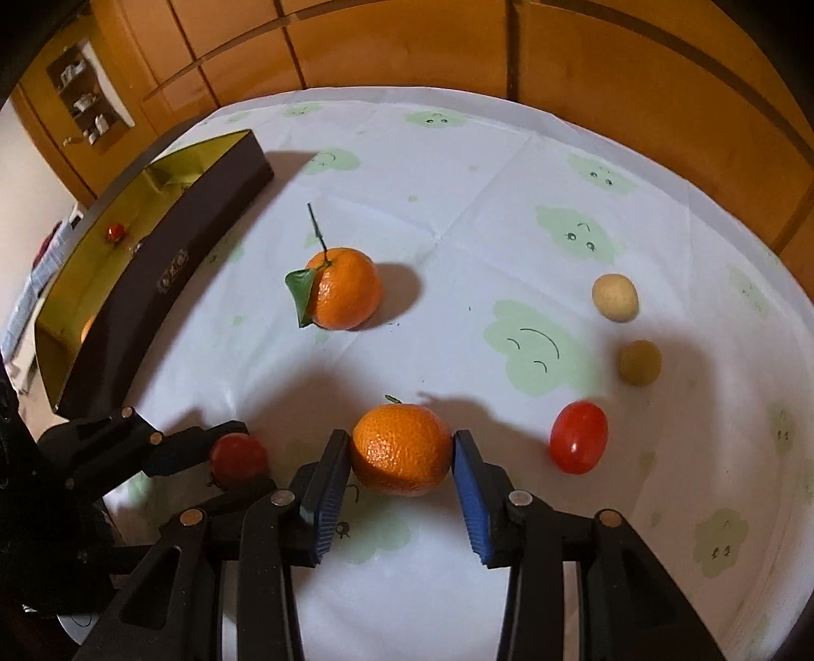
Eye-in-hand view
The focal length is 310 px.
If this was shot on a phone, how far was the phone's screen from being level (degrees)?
28

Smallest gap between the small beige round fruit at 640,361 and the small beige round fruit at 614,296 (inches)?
0.7

